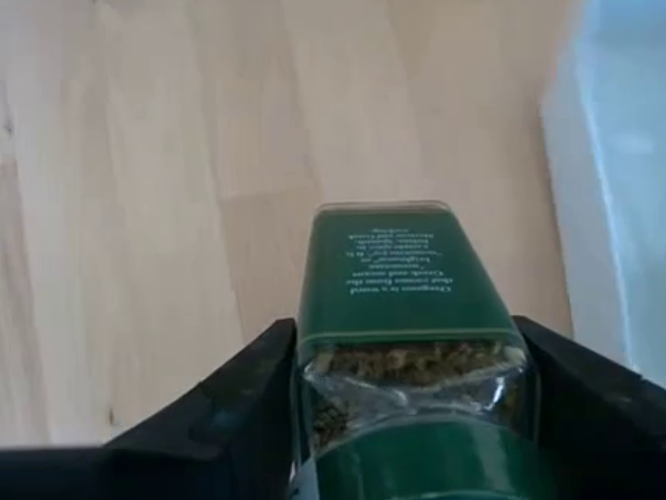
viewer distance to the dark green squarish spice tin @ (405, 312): 4 inches
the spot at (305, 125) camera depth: 9 inches
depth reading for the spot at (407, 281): 4 inches
